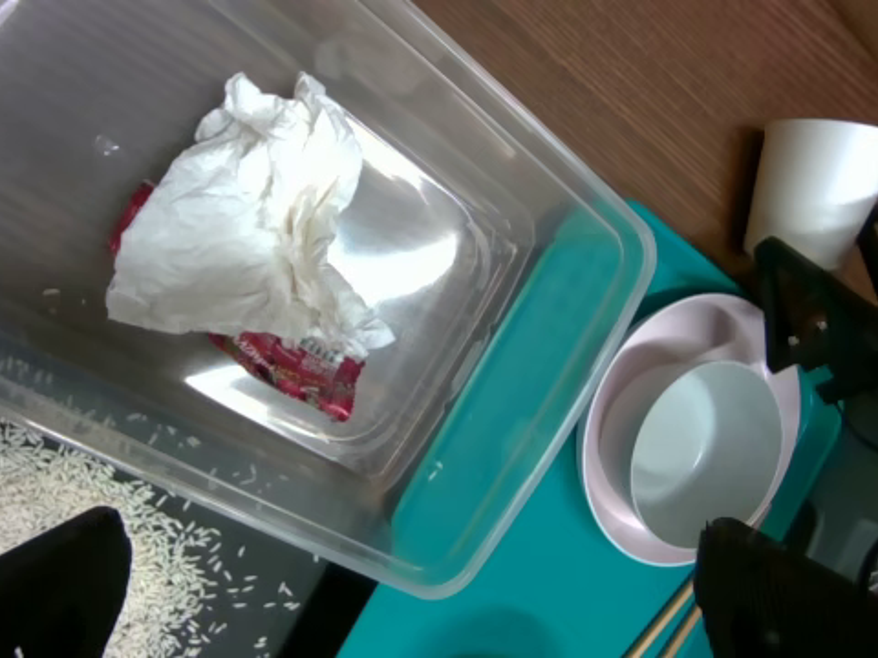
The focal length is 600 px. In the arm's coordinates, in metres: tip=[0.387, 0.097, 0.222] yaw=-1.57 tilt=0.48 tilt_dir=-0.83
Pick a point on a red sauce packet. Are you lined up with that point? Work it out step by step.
Red sauce packet: pixel (313, 373)
Where the gripper would land: (264, 348)
Offset right in the picture ≈ 0.023 m
Offset up in the picture ≈ -0.014 m
Picture right, in the arm's axes = (cos(yaw), sin(yaw)) = (cos(-1.57), sin(-1.57)) = (0.001, -1.000)
Picture up, in the arm's axes = (-sin(yaw), cos(yaw)) = (1.000, 0.001)
Move = offset right · picture right + offset up · picture up = 0.023 · (0.001, -1.000) + (-0.014) · (1.000, 0.001) = (-0.014, -0.023) m
New position = tip + move = (0.387, 0.097) + (-0.014, -0.023) = (0.373, 0.074) m
Distance to move = √((-0.014)² + (-0.023)²) = 0.027 m
Lined up (within 0.02 m)? 0.027 ≥ 0.02, so no
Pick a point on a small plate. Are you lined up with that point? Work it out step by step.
Small plate: pixel (703, 329)
Where the gripper would land: (264, 348)
Offset right in the picture ≈ 0.290 m
Offset up in the picture ≈ -0.007 m, ignoring height (the point only appears above the landing spot because of the viewpoint)
Picture right, in the arm's axes = (cos(yaw), sin(yaw)) = (cos(-1.57), sin(-1.57)) = (0.001, -1.000)
Picture up, in the arm's axes = (-sin(yaw), cos(yaw)) = (1.000, 0.001)
Move = offset right · picture right + offset up · picture up = 0.290 · (0.001, -1.000) + (-0.007) · (1.000, 0.001) = (-0.007, -0.290) m
New position = tip + move = (0.387, 0.097) + (-0.007, -0.290) = (0.380, -0.193) m
Distance to move = √((-0.007)² + (-0.290)²) = 0.290 m
Lined up (within 0.02 m)? 0.290 ≥ 0.02, so no
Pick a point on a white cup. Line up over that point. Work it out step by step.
White cup: pixel (829, 158)
Where the gripper would land: (264, 348)
Offset right in the picture ≈ 0.324 m
Offset up in the picture ≈ 0.100 m
Picture right, in the arm's axes = (cos(yaw), sin(yaw)) = (cos(-1.57), sin(-1.57)) = (0.001, -1.000)
Picture up, in the arm's axes = (-sin(yaw), cos(yaw)) = (1.000, 0.001)
Move = offset right · picture right + offset up · picture up = 0.324 · (0.001, -1.000) + 0.100 · (1.000, 0.001) = (0.100, -0.324) m
New position = tip + move = (0.387, 0.097) + (0.100, -0.324) = (0.487, -0.227) m
Distance to move = √(0.100² + (-0.324)²) = 0.339 m
Lined up before the move (within 0.02 m)? 0.339 ≥ 0.02, so no
